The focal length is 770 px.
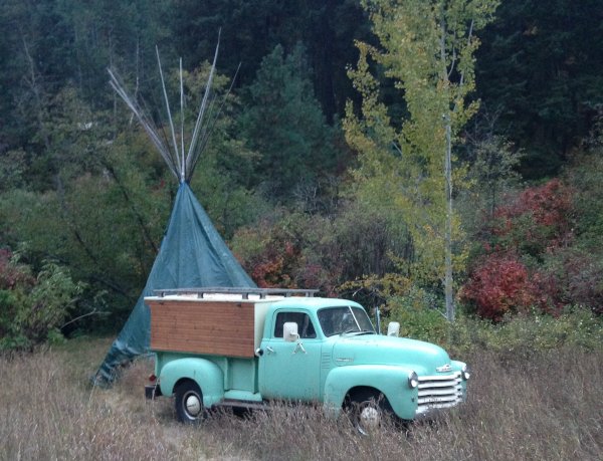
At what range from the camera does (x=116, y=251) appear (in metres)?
20.3

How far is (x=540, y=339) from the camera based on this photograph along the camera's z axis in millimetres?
12320

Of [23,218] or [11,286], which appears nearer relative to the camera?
[11,286]

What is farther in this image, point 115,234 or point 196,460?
point 115,234

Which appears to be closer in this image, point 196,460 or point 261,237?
point 196,460

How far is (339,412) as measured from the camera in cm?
939

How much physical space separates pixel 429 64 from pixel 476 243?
5895 millimetres

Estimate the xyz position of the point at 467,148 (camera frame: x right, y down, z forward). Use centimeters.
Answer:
(536, -266, 2494)

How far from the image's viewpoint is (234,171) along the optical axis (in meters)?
29.7

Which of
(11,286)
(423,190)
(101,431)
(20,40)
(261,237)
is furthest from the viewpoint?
(20,40)

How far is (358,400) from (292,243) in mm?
10603

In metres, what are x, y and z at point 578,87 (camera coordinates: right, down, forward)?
(9.96, -5.13, 27.83)

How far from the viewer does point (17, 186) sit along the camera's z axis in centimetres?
3275

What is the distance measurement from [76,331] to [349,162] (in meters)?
14.5

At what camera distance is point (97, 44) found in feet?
131

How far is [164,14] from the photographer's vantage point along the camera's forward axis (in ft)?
130

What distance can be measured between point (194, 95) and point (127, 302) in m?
13.1

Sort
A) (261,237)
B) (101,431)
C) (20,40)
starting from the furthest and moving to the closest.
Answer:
1. (20,40)
2. (261,237)
3. (101,431)

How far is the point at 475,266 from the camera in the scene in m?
17.8

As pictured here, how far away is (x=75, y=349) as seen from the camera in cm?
1944

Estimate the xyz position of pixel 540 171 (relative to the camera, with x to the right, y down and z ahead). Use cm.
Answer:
(857, -213, 2777)

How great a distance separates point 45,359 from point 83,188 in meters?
7.98

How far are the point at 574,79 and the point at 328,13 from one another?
14.4 m
